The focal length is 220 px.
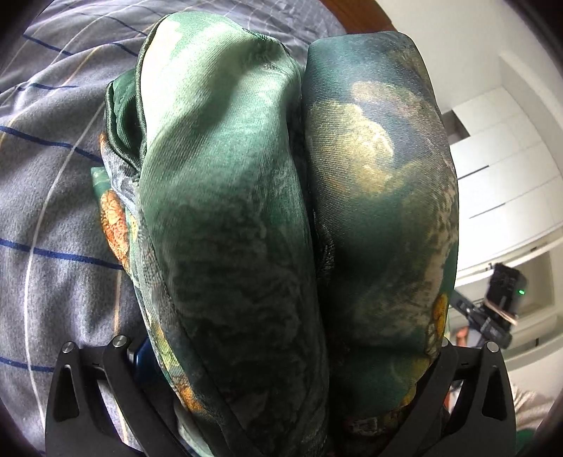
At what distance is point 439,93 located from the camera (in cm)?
154.4

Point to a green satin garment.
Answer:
(229, 210)

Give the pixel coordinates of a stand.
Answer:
[499, 302]
